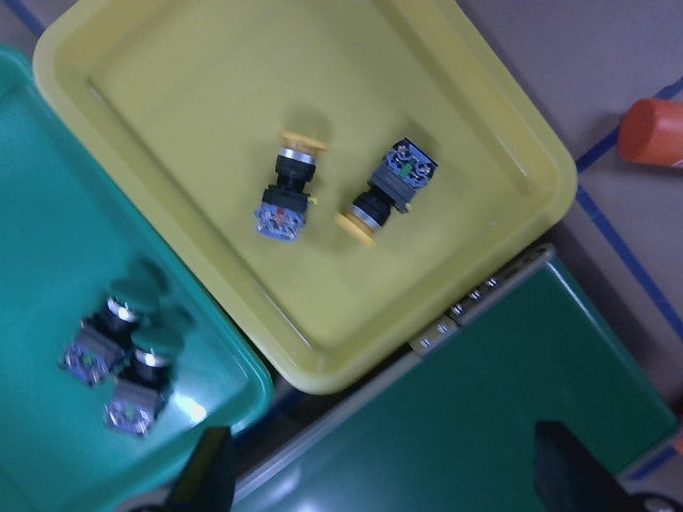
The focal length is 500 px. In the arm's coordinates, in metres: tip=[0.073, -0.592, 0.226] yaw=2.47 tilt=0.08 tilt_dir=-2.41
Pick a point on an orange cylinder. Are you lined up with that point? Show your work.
Orange cylinder: pixel (651, 130)
Spot straight below the gripper: (358, 324)
Error right in the image ≈ 0.206 m
Error up in the image ≈ 0.137 m
Image right, in the arm's axes = (cos(yaw), sin(yaw)) = (cos(2.47), sin(2.47)) = (-0.783, 0.622)
Image up, in the arm's axes = (-sin(yaw), cos(yaw)) = (-0.622, -0.783)
Move = error right × image right + error up × image up = 0.206 × (-0.783, 0.622) + 0.137 × (-0.622, -0.783) = (-0.247, 0.021) m
Target = tip + move = (0.073, -0.592) + (-0.247, 0.021) = (-0.174, -0.571) m
Length of the move = √((-0.247)² + 0.021²) = 0.248 m
Lined up (within 0.02 m)? 0.248 ≥ 0.02, so no
